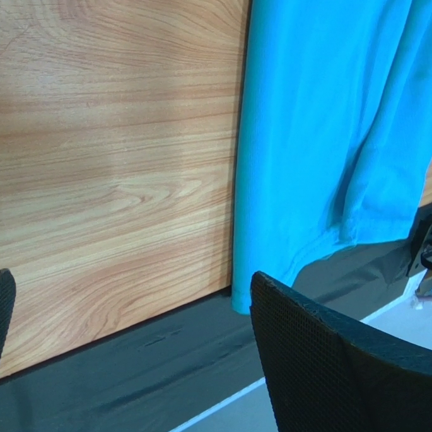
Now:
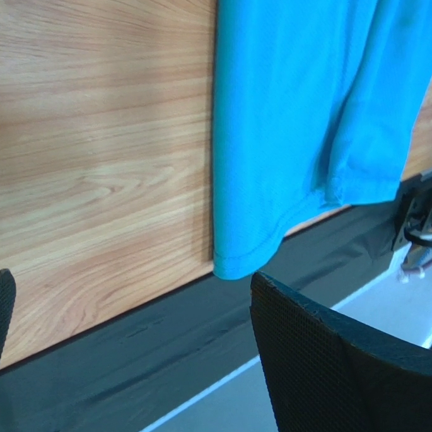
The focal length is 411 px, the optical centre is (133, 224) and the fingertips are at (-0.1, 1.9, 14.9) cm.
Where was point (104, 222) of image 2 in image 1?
[132, 230]
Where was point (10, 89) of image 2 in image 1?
[56, 99]
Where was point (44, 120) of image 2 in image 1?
[85, 129]
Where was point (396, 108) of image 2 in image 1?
[410, 151]
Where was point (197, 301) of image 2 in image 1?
[214, 314]
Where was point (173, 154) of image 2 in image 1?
[202, 168]
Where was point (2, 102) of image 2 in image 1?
[48, 110]
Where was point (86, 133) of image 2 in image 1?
[122, 143]
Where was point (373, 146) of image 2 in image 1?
[388, 188]
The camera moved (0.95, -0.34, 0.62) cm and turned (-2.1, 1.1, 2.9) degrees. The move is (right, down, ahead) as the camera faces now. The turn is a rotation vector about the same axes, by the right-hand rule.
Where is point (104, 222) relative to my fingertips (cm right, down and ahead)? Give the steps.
Match in image 1: (132, 230)
Lens distortion: small
With the camera's turn undone = (132, 230) rotated by (2.1, -1.1, -2.9) degrees = (124, 215)
Parallax in x = 124 − 104 = 20 px
Pixels from centre = 124 − 133 = -9 px
Depth = (focal length × move right − pixels from centre × move ahead) / parallax = (411 × 0.95 − (-9) × 0.62) / 20 = (390.45 − (-5.58)) / 20 = 396.03 / 20 = 19.8 cm
Right of the camera = (x − centre x) × depth / focal length = (104 − 133) × 19.8 / 411 = -1.4 cm
Down from the camera = (y − centre y) × depth / focal length = (222 − 224) × 19.8 / 411 = -0.1 cm
Offset = (right, down, depth) − fingertips = (-1.4, -0.1, 19.8) − (-0.1, 1.9, 14.9) = (-1.3, -2.0, 4.9) cm
Between the fingers? no
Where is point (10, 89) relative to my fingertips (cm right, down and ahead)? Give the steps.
Match in image 1: (56, 99)
Lens distortion: small
With the camera's turn undone = (56, 99) rotated by (2.1, -1.1, -2.9) degrees = (40, 86)
Parallax in x = 40 − 10 = 30 px
Pixels from centre = 40 − 133 = -93 px
Depth = (focal length × move right − pixels from centre × move ahead) / parallax = (411 × 0.95 − (-93) × 0.62) / 30 = (390.45 − (-57.66)) / 30 = 448.11 / 30 = 14.9 cm
Right of the camera = (x − centre x) × depth / focal length = (10 − 133) × 14.9 / 411 = -4.5 cm
Down from the camera = (y − centre y) × depth / focal length = (89 − 224) × 14.9 / 411 = -4.9 cm
Offset = (right, down, depth) − fingertips = (-4.5, -4.9, 14.9) − (-0.1, 1.9, 14.9) = (-4.4, -6.8, 0.0) cm
Between the fingers? no
